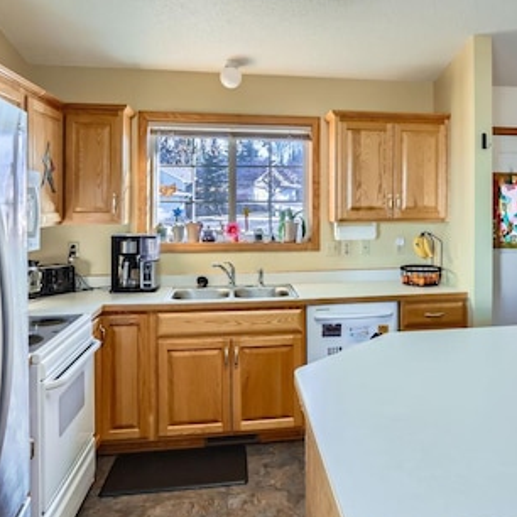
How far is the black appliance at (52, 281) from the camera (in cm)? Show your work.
Endpoints: (28, 281), (76, 281)
Actual span ≈ 31.3 cm
Apparent span = 76 − 28 = 48 px
Focal length ≈ 490 px
Depth = focal length × actual span ÷ apparent span = 490 × 31.3 ÷ 48 = 319.5 cm
